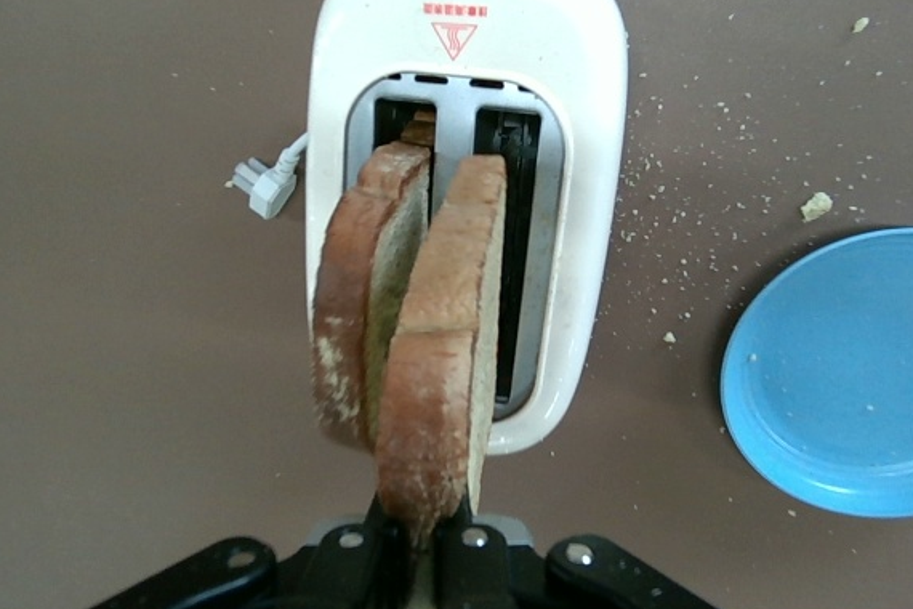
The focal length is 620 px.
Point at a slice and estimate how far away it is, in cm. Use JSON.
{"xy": [375, 233], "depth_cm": 19.7}
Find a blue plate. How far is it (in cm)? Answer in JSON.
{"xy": [849, 356], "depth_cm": 39.9}
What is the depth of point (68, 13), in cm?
42.5
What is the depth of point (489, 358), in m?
0.19
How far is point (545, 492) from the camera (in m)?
0.48
